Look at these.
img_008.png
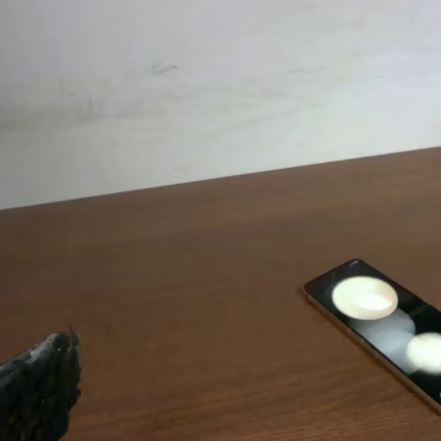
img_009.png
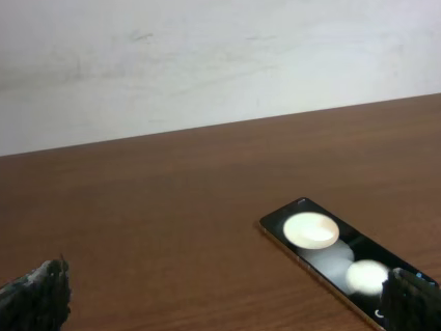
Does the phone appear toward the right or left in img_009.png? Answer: right
